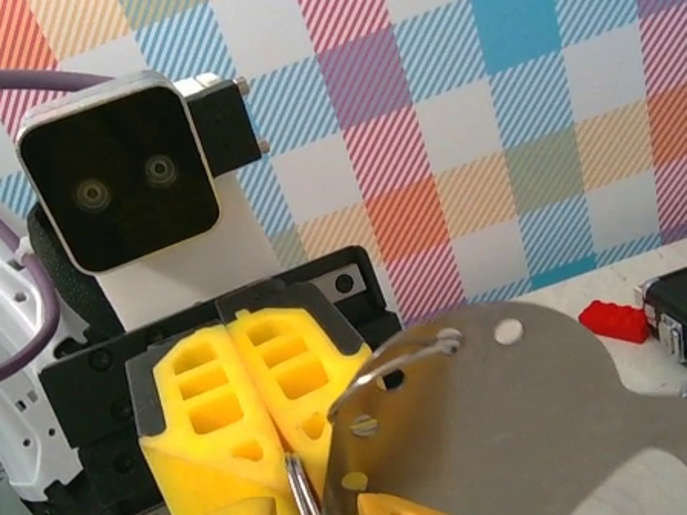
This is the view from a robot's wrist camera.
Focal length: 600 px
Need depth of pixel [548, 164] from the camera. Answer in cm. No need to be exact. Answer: 75 centimetres
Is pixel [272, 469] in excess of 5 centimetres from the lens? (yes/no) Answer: yes
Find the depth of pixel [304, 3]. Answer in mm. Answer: 651 millimetres
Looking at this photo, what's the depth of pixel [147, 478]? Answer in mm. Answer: 162 millimetres
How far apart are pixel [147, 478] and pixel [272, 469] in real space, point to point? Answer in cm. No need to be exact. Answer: 8 centimetres
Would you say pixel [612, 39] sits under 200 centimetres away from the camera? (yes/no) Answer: yes
